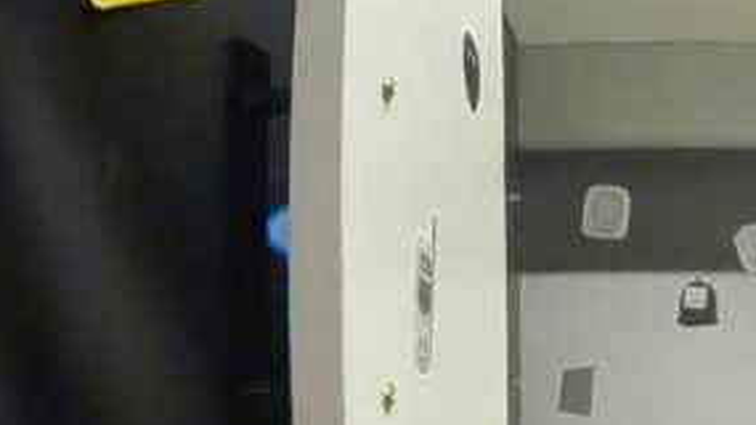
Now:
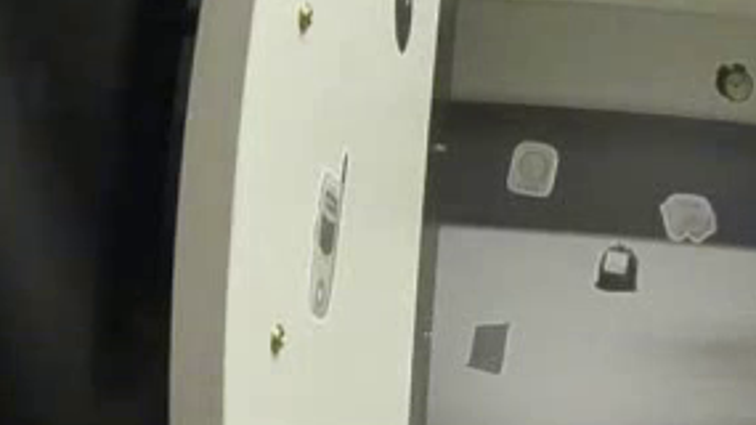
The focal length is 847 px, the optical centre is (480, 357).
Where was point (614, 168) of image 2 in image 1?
[684, 204]
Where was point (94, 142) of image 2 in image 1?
[173, 210]
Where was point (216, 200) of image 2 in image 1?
[322, 272]
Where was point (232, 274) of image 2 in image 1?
[343, 340]
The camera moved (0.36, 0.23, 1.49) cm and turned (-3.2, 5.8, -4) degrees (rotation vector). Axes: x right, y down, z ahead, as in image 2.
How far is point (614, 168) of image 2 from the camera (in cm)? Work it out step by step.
In image 1: (684, 204)
Lens distortion: too large to triangulate
Estimated depth: about 68.7 cm
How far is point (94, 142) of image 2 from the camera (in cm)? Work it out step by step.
In image 1: (173, 210)
Lens distortion: too large to triangulate
Estimated depth: about 79.8 cm
